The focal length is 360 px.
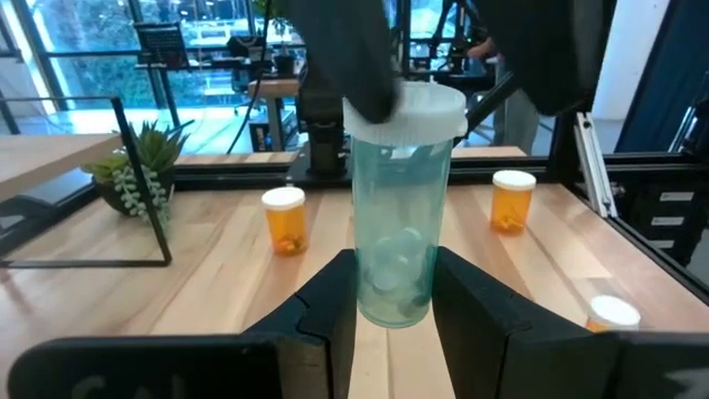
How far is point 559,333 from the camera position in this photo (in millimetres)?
58

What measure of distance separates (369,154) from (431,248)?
1.22 inches

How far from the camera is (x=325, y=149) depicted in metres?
0.543

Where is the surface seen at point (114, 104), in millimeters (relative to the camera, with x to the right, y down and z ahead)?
(-216, -87, 315)

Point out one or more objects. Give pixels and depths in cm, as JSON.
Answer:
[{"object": "teal-green medicine bottle", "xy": [400, 222], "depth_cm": 8.6}]

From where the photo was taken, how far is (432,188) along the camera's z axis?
83mm

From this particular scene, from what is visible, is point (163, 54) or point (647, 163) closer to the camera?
point (647, 163)

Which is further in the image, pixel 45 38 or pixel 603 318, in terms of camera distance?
pixel 45 38

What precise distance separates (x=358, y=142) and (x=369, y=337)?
242 millimetres

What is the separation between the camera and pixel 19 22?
3285 mm

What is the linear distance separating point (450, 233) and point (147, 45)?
12.754 ft

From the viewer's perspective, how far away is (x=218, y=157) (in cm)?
68.6

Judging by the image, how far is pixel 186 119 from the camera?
3.524 metres

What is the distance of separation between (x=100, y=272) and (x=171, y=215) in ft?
0.423

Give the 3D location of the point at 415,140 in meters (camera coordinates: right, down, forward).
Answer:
(0.012, -0.013, 0.073)

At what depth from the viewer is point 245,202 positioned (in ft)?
1.735

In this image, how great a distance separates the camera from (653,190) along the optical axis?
535 millimetres

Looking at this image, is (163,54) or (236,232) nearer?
(236,232)
